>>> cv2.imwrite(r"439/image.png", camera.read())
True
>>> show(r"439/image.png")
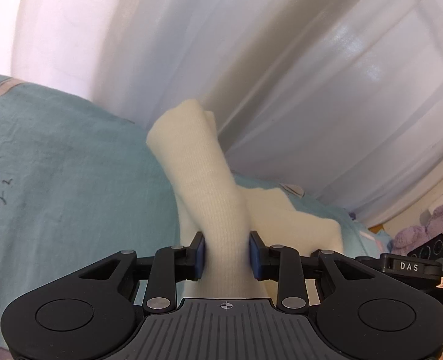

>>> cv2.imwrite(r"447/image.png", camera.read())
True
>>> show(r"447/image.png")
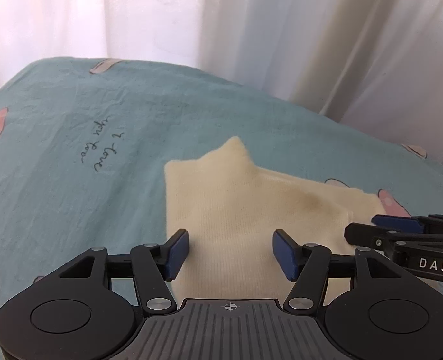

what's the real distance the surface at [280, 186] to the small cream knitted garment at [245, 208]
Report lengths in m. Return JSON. {"answer_m": 0.040}
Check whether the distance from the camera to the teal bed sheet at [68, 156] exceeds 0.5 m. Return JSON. {"answer": false}
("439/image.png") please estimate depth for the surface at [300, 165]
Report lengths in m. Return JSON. {"answer_m": 0.565}
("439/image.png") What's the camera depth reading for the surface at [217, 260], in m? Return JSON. {"answer_m": 0.130}
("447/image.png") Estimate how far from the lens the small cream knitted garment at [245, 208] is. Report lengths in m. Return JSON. {"answer_m": 0.194}
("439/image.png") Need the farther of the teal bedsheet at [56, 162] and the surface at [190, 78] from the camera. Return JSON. {"answer": "surface at [190, 78]"}
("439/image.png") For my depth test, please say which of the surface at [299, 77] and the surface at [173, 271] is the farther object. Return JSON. {"answer": "surface at [299, 77]"}
